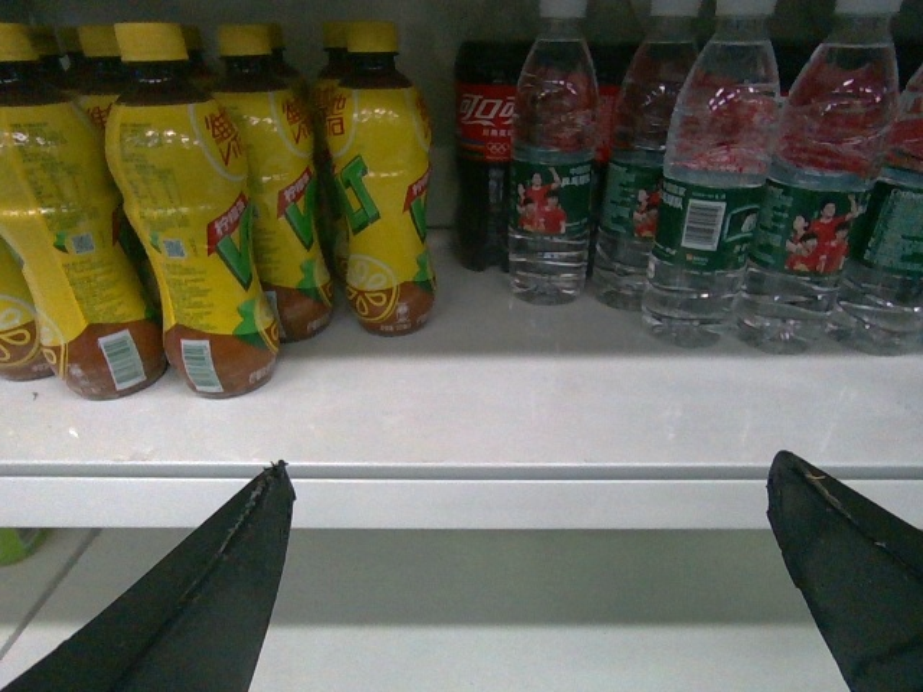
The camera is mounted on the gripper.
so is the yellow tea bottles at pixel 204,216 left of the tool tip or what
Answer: Yes
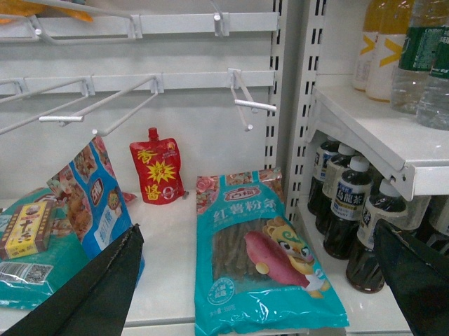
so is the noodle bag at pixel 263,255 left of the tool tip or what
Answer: No
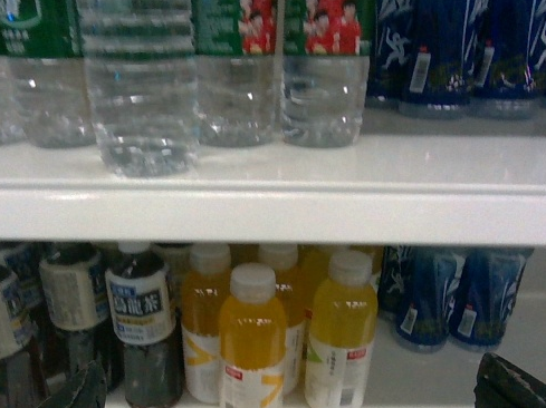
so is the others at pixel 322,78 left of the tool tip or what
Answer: No
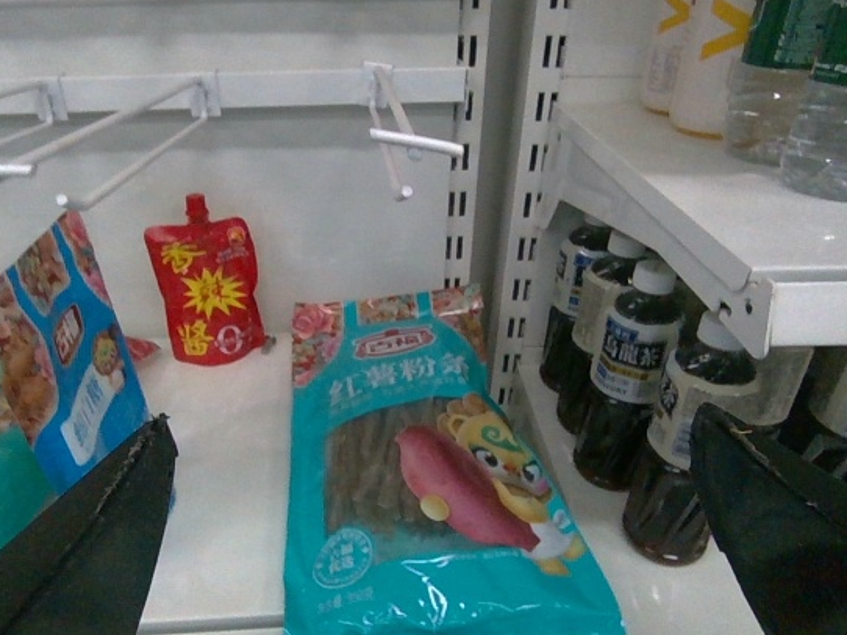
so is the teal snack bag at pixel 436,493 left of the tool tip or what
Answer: No
